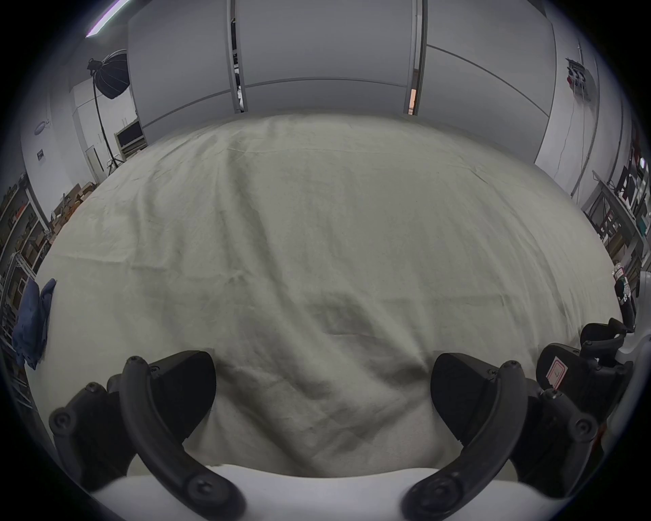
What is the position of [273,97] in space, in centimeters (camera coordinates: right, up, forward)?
(-30.5, 96.2, 83.0)

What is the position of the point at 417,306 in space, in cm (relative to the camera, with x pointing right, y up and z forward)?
(4.8, -2.4, 9.2)

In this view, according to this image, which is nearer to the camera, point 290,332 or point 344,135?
point 290,332

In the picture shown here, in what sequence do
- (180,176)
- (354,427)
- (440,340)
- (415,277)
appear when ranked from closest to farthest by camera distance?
(354,427) → (440,340) → (415,277) → (180,176)

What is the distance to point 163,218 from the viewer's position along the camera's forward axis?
13.9 cm

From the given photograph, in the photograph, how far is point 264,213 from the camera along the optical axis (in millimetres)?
135

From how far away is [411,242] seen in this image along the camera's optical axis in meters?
0.119

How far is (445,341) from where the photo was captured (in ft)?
0.261

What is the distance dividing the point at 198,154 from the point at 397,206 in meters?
0.316

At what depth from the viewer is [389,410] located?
6.3cm

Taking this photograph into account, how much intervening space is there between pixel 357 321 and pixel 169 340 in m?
0.103

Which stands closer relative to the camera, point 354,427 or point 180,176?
point 354,427

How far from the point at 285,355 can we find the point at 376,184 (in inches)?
6.07

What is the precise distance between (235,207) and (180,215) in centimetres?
5.9

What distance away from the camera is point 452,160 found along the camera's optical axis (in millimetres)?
227

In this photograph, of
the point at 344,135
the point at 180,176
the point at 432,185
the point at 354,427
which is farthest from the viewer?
the point at 344,135

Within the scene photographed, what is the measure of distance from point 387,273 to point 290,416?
8.6 cm

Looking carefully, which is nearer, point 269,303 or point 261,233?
point 269,303

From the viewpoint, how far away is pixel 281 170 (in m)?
0.179

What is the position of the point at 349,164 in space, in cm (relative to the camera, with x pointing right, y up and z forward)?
(2.6, 10.3, 18.7)

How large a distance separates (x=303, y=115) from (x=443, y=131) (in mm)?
383

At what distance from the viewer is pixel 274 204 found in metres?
0.141

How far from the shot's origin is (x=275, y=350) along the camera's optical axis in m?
0.079
